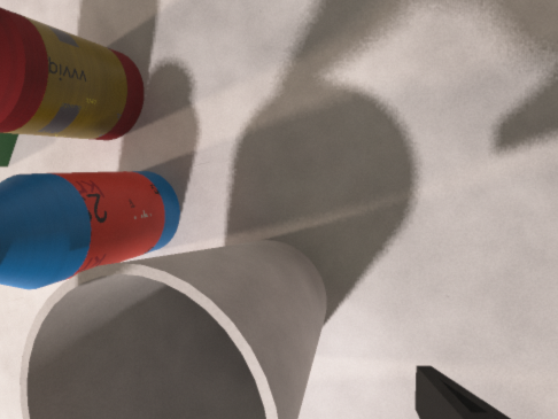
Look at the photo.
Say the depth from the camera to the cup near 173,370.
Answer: 0.183 metres.
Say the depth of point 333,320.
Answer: 0.212 metres.
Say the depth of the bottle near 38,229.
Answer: 0.151 metres.
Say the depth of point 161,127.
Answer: 0.232 metres.
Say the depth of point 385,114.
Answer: 0.193 metres.
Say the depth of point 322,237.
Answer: 0.209 metres.
